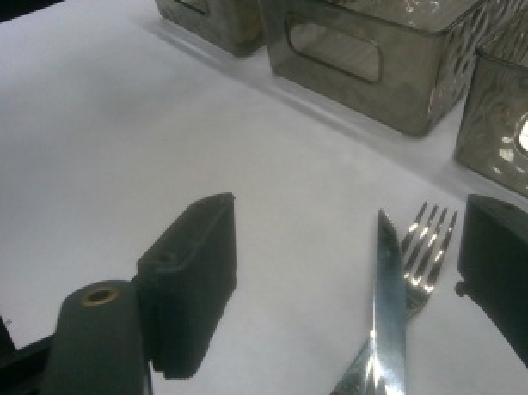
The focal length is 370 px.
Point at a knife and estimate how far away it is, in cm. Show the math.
Pixel: (389, 292)
Endpoints: (374, 303), (405, 303)
Size in pixels = 405 - 374 = 31 px
Physical size ≈ 1.5 cm
Depth = focal length · physical size / size in pixels = 370 · 1.5 / 31 = 17.9 cm
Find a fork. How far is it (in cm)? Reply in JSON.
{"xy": [420, 256], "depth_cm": 19.8}
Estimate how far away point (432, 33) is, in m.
0.20
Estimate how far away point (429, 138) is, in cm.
25.5
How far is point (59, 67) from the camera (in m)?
0.36
